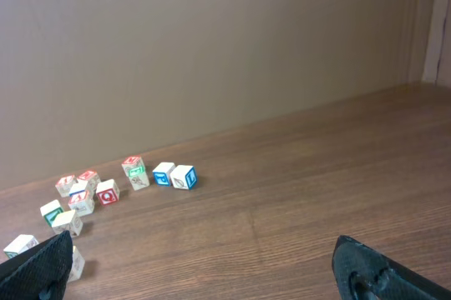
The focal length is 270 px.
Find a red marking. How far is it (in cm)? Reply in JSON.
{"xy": [85, 176], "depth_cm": 52.5}
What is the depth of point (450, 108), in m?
0.479
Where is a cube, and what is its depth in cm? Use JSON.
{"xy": [184, 176], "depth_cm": 44.6}
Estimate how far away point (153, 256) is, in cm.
34.2
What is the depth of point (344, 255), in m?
0.088
